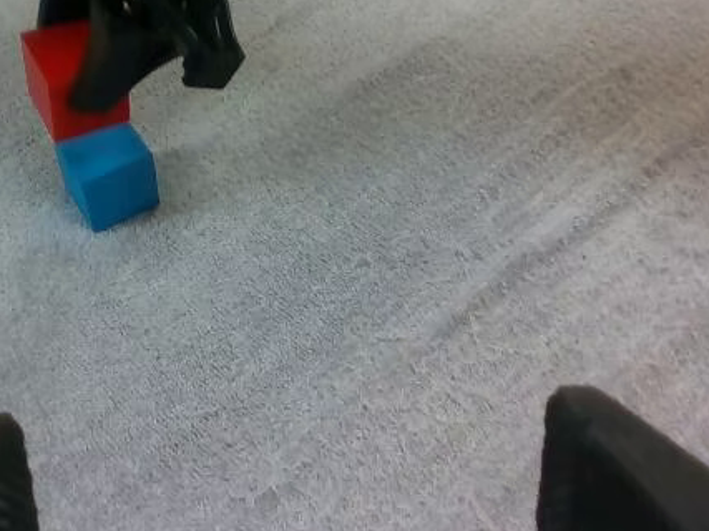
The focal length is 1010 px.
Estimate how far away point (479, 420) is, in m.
0.42
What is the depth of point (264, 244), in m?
0.49
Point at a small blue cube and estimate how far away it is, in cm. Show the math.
Location: (105, 165)
Opposite edges: (68, 190), (154, 163)
Apparent span = sqrt((154 - 68)^2 + (190 - 163)^2) = 90 px
True span: about 4.4 cm
Depth = focal length * true span / apparent span = 1010 * 4.4 / 90 = 49.4 cm
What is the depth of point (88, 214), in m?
0.50
